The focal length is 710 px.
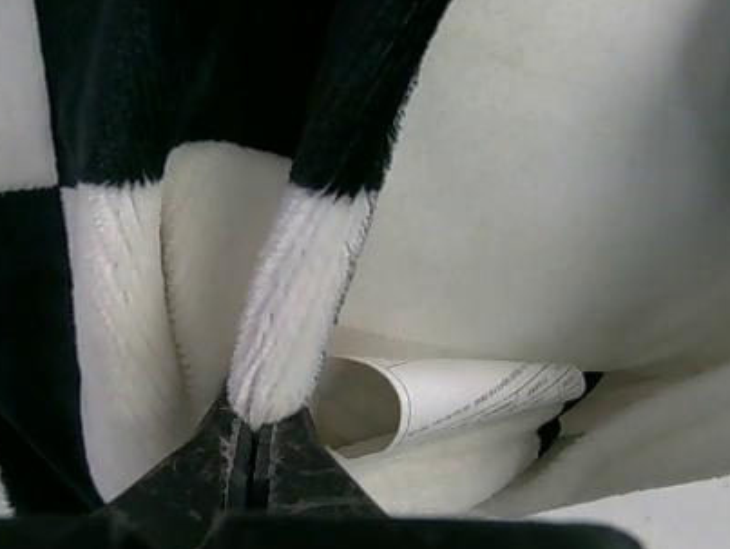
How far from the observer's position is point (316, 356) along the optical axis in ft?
0.40

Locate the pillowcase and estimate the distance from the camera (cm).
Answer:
(292, 287), 11.6 cm

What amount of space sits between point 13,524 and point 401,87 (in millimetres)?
98

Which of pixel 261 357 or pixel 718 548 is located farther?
pixel 718 548

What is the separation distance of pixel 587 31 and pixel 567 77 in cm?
1.1

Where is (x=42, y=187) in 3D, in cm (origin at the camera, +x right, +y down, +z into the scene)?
(-8.0, -2.2, 17.1)

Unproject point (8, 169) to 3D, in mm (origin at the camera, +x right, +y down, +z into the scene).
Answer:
(-88, -26, 169)

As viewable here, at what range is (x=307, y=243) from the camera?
116mm

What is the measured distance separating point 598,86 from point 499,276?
0.05 m

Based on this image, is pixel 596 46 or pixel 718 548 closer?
pixel 596 46

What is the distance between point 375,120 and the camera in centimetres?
11.6

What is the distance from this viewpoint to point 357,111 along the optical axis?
0.12 metres

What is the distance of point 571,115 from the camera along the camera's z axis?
180 mm

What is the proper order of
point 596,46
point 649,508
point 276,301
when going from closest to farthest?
point 276,301, point 596,46, point 649,508

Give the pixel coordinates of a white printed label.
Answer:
(451, 401)

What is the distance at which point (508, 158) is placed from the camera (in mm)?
180

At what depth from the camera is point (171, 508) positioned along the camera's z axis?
0.08 meters

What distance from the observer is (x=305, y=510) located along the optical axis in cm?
8.1

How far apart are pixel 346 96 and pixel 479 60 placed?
66 mm
